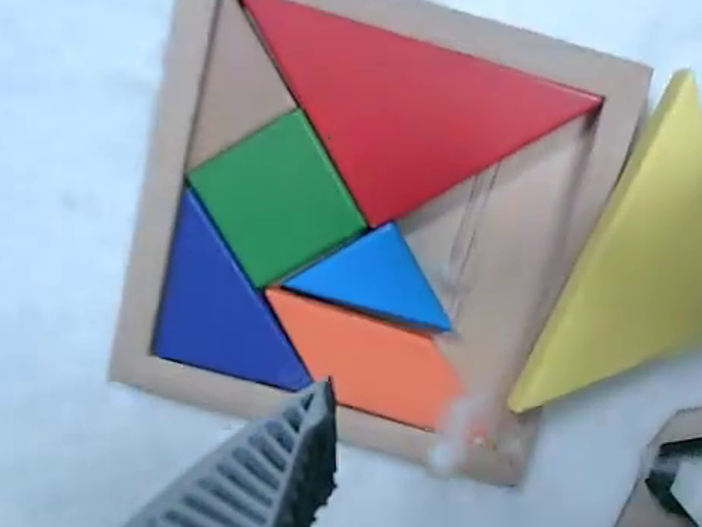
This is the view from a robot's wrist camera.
**Question:** How far are the red triangle at (400,94) and the wooden tray at (152,211) from each other (centimetres)?
**Answer:** 7.2 centimeters

**Question:** What depth does the camera see the red triangle at (400,94) at (centimetres)?
**Answer:** 17.5 centimeters

**Question:** distance from pixel (46,182) to the yellow triangle at (642,270) (centimetres)?
**Answer:** 16.2 centimeters

**Question:** Tell me the distance between pixel (633,97) and pixel (35,82). [centimetres]
**Answer:** 15.7 centimeters

**Question:** the depth at the wooden tray at (152,211) (centimetres)?
**Answer:** 18.4 centimeters

